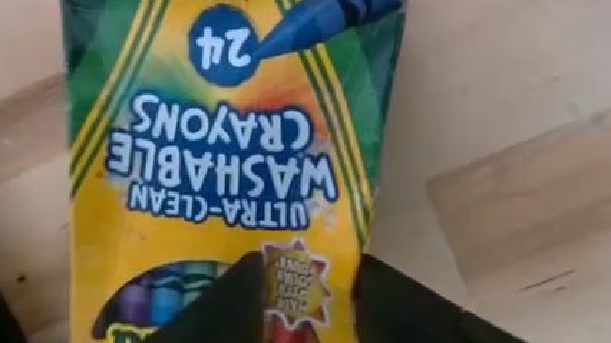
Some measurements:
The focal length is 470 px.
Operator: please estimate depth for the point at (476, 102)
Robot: 11.5 centimeters
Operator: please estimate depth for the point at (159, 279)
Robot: 10.2 centimeters
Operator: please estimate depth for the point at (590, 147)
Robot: 11.3 centimeters
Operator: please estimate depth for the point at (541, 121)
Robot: 11.3 centimeters
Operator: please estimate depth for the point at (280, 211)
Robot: 9.7 centimeters
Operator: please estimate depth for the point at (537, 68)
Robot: 11.2 centimeters
